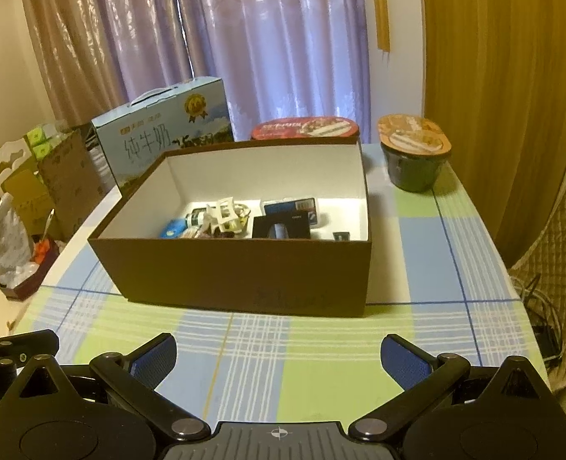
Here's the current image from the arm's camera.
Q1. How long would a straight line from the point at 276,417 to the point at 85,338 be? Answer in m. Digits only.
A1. 0.301

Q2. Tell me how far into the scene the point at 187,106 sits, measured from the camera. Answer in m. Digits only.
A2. 0.572

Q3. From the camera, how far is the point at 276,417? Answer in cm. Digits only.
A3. 26.9

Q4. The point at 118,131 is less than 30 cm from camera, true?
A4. No.

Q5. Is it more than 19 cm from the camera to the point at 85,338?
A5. Yes.

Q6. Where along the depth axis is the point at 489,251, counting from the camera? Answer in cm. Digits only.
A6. 39.8

